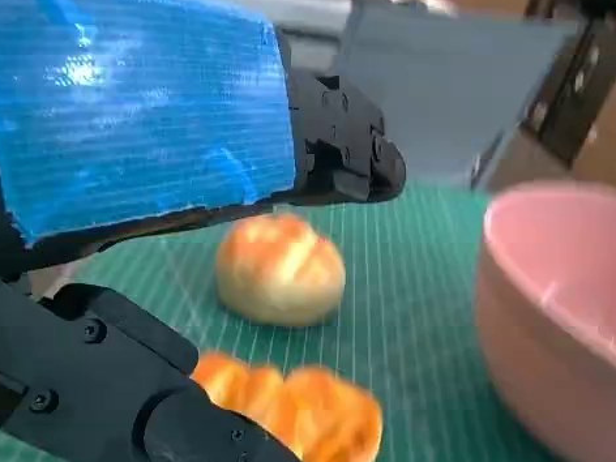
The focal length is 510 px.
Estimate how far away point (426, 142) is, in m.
1.054
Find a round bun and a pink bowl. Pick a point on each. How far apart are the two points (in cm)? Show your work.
Round bun: at (279, 272), depth ≈ 28.2 cm
Pink bowl: at (603, 324), depth ≈ 33.6 cm
Difference across the image ≈ 21.4 cm
Depth difference = 33.6 - 28.2 = 5.4 cm
Straight-line distance = √(difference across the image² + depth difference²) = √(21.4² + 5.4²) = 22.1 cm
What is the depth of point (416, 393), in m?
0.275
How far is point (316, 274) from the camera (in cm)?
29.0
